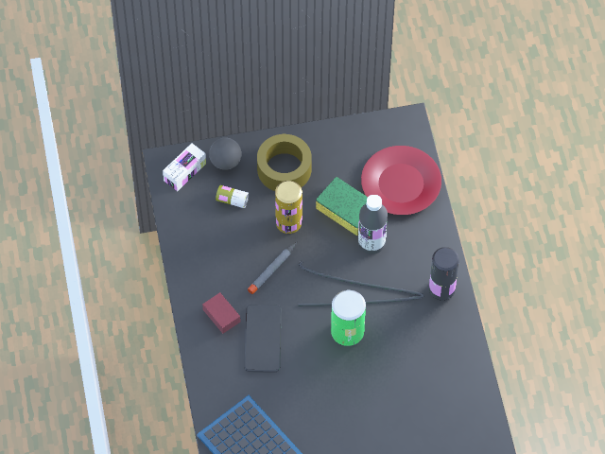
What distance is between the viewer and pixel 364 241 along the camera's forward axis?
4.539 metres

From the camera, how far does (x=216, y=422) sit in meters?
4.377

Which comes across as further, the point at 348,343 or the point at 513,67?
the point at 513,67

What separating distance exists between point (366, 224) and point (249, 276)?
26.8cm

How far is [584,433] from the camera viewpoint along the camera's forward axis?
5.398 meters

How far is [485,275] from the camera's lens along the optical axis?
560.6 centimetres

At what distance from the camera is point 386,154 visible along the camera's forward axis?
467.3 cm

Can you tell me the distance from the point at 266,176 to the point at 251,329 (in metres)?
0.336

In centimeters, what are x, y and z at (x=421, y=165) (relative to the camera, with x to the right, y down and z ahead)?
(24.6, -12.8, 466.6)

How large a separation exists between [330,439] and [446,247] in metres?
0.442

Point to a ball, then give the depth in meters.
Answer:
(225,153), 4.617 meters

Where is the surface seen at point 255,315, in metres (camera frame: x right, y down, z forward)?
(-0.094, 0.177, 4.496)

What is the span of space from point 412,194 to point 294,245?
273 mm

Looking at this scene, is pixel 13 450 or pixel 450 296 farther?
pixel 13 450

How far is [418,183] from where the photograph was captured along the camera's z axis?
4.650m

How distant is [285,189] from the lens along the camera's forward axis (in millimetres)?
4492

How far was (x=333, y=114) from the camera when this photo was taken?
534.8 cm

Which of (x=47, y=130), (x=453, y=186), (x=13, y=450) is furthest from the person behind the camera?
(x=453, y=186)
